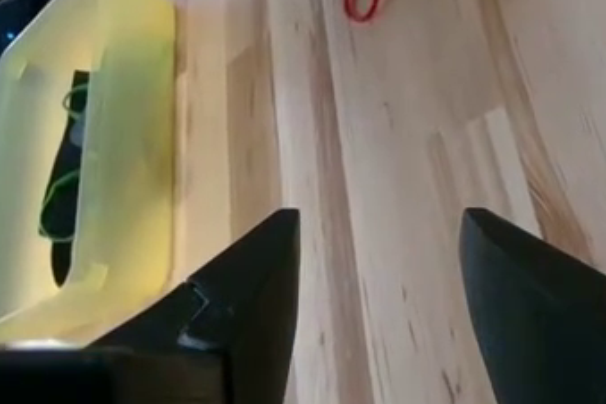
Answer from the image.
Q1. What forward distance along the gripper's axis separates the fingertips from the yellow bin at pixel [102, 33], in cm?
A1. Around 29.6 centimeters forward.

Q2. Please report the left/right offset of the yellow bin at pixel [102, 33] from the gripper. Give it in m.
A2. I'd say 0.171 meters left.

